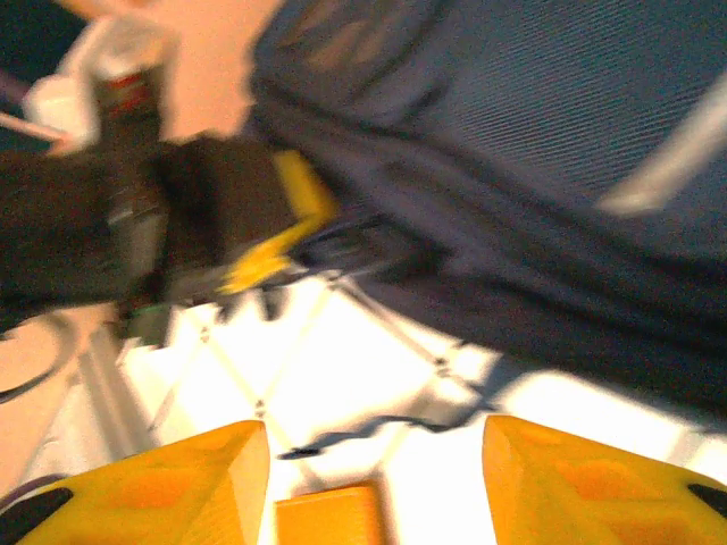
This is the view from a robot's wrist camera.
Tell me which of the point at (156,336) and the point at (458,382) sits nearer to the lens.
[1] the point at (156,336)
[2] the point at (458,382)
[1] the point at (156,336)
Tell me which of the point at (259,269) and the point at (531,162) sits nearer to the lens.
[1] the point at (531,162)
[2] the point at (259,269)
[1] the point at (531,162)
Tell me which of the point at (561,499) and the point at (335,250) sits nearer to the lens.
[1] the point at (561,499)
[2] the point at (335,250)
[1] the point at (561,499)
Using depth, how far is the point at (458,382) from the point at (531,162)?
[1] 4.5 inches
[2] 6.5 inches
[1] 4.5 inches
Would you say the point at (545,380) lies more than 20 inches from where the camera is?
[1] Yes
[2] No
[2] No
